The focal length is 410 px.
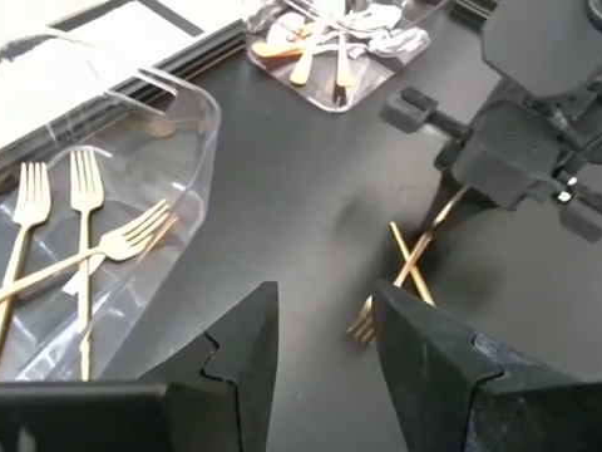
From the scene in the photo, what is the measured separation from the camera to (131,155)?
0.367 metres

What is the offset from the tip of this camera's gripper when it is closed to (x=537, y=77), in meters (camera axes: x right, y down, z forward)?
(0.114, -0.096, 0.101)

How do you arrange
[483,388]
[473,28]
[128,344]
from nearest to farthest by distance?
1. [483,388]
2. [128,344]
3. [473,28]

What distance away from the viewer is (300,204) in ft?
1.216

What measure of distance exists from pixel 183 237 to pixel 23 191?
13.5 cm

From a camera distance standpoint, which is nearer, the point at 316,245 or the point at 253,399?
the point at 253,399

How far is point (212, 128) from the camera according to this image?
399 millimetres

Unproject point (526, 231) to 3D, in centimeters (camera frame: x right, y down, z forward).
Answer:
(21.6, 0.5, 39.5)

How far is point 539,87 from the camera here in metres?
0.211

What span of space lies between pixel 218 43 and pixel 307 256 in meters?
0.271

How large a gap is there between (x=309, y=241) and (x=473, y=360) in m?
0.288

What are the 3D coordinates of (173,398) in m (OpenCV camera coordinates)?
(-0.011, 0.015, 0.035)

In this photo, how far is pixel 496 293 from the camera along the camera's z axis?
353mm

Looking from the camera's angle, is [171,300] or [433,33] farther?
[433,33]

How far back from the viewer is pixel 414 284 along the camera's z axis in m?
0.344

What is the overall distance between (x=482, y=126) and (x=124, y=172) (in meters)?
0.290

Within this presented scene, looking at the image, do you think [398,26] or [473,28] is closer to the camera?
[398,26]

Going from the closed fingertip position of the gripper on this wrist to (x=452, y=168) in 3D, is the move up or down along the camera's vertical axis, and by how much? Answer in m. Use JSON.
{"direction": "up", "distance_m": 0.062}

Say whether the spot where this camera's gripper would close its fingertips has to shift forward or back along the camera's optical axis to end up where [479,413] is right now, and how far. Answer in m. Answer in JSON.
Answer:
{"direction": "back", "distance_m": 0.051}

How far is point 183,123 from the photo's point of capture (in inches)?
15.73

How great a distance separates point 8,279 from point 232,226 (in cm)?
16.9

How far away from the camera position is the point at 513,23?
0.210 meters

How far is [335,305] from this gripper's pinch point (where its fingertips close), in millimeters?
219

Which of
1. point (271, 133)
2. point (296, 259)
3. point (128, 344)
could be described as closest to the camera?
point (128, 344)

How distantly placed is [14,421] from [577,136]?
12.32 inches

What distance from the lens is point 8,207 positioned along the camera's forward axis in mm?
318

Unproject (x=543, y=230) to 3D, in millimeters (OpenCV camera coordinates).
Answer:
(236, 4, 400)
